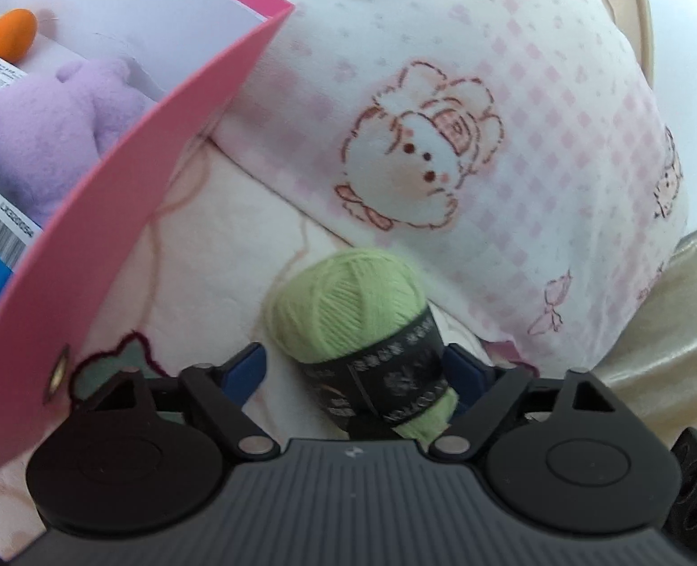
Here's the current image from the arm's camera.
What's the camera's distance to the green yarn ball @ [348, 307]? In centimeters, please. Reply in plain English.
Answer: The camera sees the green yarn ball @ [348, 307] at a depth of 14.0 centimeters.
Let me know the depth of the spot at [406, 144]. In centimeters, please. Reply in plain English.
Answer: From the lens, the spot at [406, 144] is about 20.1 centimeters away.
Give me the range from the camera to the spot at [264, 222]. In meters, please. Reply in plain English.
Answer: The estimated depth of the spot at [264, 222] from the camera is 0.201 meters.
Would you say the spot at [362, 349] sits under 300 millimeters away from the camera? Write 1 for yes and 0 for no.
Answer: 1
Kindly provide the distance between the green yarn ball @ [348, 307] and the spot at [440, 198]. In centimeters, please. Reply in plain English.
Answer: The vector from the green yarn ball @ [348, 307] to the spot at [440, 198] has a length of 12.7 centimeters.
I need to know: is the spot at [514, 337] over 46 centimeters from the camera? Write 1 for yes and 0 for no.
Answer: 0
